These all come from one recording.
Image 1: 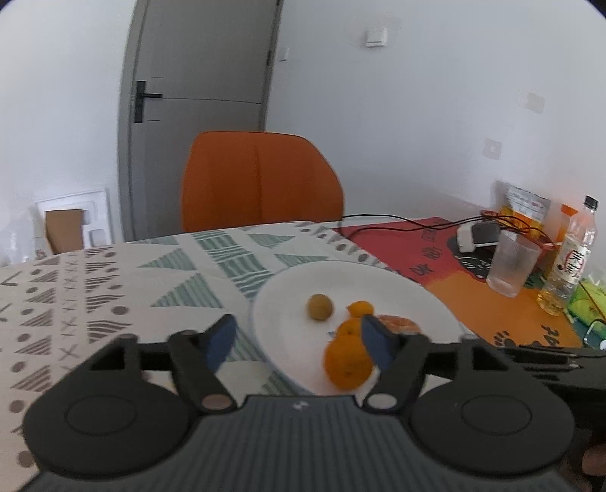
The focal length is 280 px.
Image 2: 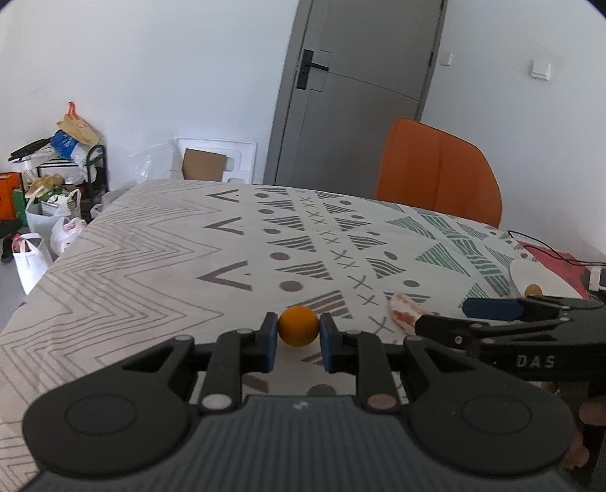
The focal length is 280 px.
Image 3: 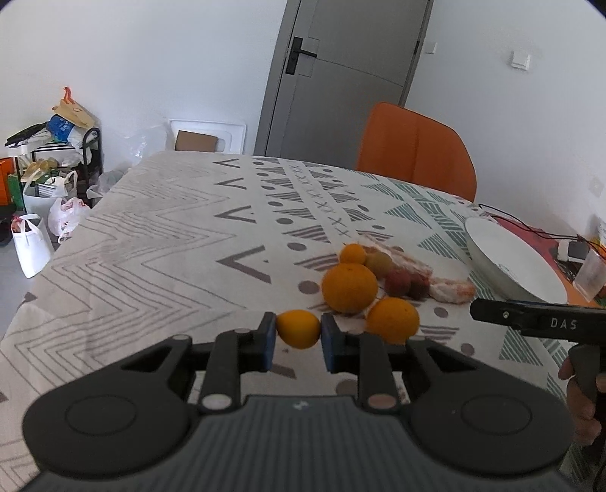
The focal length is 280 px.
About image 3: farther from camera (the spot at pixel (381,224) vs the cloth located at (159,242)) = the spot at pixel (381,224)
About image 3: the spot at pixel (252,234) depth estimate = 27.0 cm
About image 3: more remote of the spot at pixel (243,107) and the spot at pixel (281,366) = the spot at pixel (243,107)
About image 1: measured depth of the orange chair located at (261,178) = 76.1 cm
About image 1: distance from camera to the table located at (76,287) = 26.1 cm
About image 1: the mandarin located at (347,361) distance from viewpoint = 19.6 cm
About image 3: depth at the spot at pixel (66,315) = 14.3 cm
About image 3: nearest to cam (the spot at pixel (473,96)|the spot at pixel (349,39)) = the spot at pixel (473,96)
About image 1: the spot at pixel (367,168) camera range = 103.7 cm
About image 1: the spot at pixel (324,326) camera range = 27.8 cm
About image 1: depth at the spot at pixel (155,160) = 134.0 cm
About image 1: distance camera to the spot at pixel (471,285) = 42.0 cm
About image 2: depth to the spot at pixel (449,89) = 122.7 cm
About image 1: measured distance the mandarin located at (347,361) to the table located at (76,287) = 31.6 cm
